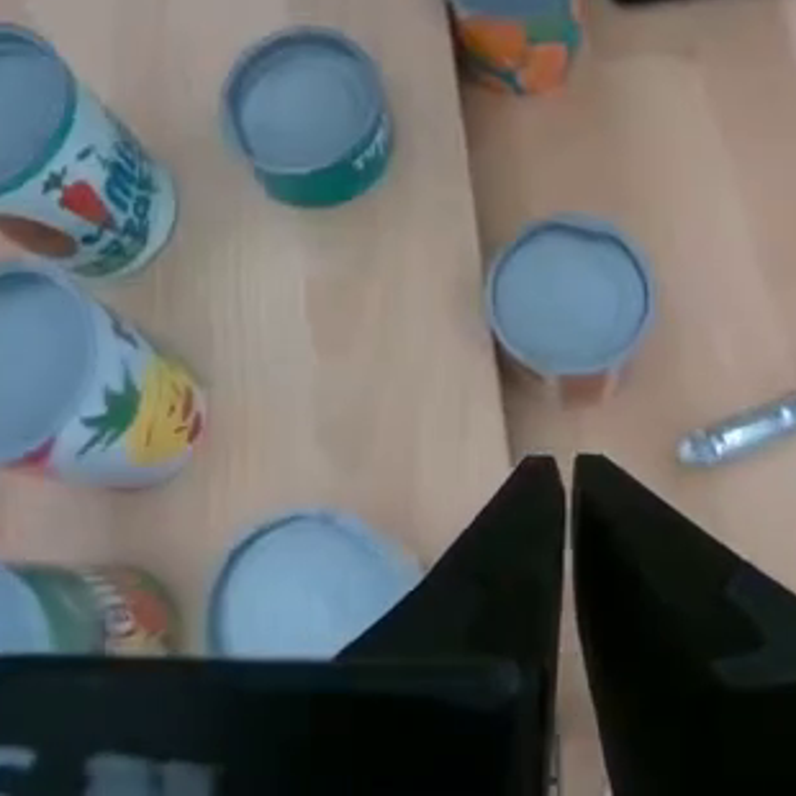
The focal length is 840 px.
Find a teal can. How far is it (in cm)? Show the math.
Position in the image: (301, 106)
Edges: (286, 32), (326, 205)
Apparent size = √((326 - 286)² + (205 - 32)²) = 178 px
True size ≈ 7.1 cm
Depth = focal length · true size / apparent size = 840 · 7.1 / 178 = 33.5 cm
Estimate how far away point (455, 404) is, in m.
0.32
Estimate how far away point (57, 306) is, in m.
0.26
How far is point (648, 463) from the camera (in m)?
0.35
